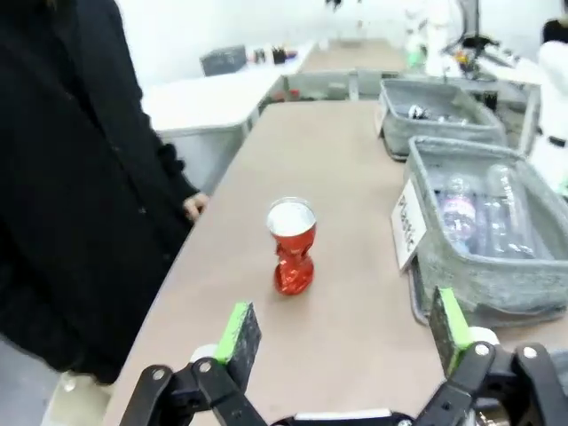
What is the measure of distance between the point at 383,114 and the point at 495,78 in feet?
4.470

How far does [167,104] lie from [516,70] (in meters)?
1.993

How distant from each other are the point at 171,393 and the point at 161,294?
0.357 m

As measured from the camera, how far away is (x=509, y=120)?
273.1 cm

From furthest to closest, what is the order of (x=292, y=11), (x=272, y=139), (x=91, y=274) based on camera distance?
1. (x=292, y=11)
2. (x=272, y=139)
3. (x=91, y=274)

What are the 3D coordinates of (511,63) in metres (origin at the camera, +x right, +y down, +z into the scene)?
(1.533, -1.041, 1.602)

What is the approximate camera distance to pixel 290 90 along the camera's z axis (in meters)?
2.859

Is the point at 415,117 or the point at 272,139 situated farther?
the point at 272,139

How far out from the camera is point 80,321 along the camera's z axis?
41.2cm

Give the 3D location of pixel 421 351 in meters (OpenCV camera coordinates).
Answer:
(0.147, 0.143, 0.303)

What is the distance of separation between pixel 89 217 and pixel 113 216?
41 mm

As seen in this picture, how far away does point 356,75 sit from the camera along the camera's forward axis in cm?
161.6

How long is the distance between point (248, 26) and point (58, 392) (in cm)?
319.5

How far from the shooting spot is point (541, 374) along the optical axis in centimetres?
6.2

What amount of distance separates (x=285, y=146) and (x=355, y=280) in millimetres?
396

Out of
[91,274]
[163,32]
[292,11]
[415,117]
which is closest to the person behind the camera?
[91,274]

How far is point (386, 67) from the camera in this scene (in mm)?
1531

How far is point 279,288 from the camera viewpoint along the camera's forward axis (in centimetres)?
38.4

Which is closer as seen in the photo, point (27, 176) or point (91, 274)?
point (27, 176)

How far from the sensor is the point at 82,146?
0.373 m

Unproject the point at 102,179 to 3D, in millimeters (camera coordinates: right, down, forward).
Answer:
(-260, -55, 410)

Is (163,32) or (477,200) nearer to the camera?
(477,200)

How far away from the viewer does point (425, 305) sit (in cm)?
33.1
